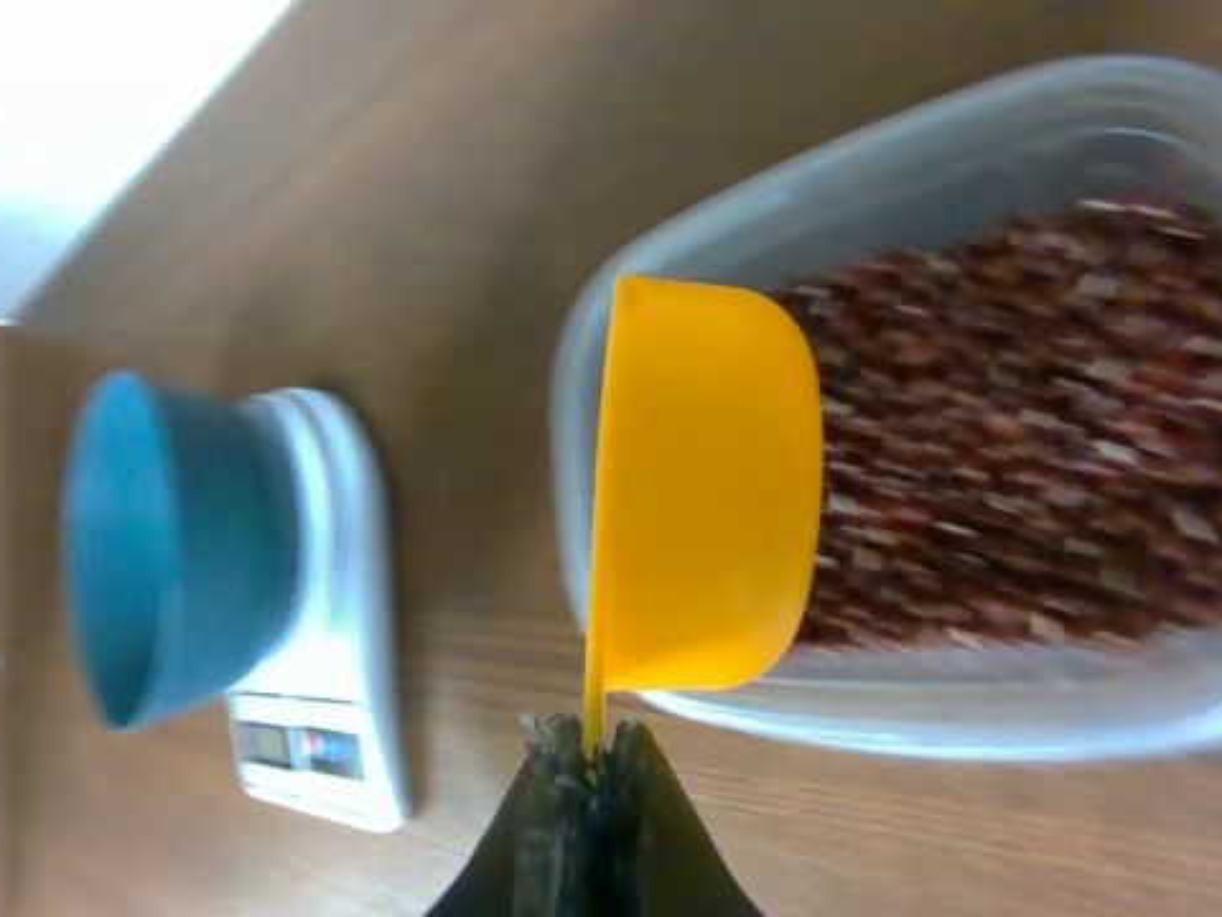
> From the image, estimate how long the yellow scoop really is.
5.6 cm.
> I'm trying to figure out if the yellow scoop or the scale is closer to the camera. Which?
The yellow scoop.
